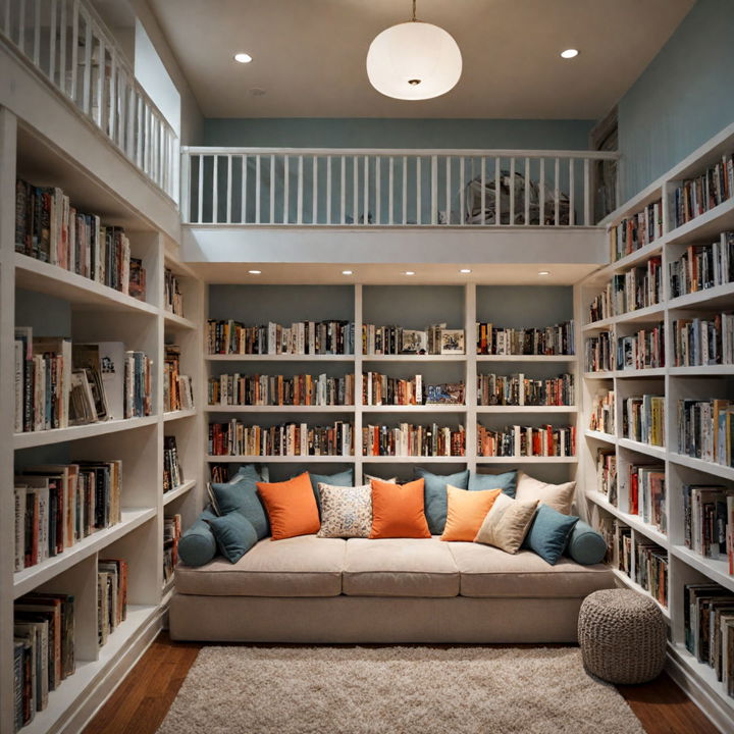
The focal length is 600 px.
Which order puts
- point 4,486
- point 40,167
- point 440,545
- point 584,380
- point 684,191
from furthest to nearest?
point 584,380 > point 440,545 > point 684,191 > point 40,167 > point 4,486

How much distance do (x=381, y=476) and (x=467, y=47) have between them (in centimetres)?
309

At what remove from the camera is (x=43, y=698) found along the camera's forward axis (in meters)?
2.21

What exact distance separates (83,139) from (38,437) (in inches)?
45.6

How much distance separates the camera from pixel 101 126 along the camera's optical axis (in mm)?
2496

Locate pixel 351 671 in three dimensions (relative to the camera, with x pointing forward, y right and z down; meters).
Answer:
(2.95, -0.08, 1.51)

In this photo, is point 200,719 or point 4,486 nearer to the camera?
point 4,486

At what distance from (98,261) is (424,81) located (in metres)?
1.72

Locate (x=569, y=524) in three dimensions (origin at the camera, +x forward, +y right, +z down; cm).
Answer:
(349, 119, 92)

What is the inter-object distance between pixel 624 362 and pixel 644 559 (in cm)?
113

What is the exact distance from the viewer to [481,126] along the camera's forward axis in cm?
482

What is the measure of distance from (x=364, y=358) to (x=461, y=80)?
2091mm

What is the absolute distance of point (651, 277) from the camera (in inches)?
126

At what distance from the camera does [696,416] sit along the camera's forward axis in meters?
2.70

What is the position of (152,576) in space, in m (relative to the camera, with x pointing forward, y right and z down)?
(3.37, -1.21, 1.19)

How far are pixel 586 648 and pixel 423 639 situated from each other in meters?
0.86

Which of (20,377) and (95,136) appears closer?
(20,377)

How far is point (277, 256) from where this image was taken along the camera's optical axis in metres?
3.79

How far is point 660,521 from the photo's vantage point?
3104 mm

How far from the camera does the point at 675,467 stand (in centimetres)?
290

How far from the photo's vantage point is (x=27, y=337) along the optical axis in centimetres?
202

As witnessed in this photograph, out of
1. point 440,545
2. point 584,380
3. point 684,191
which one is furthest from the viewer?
point 584,380
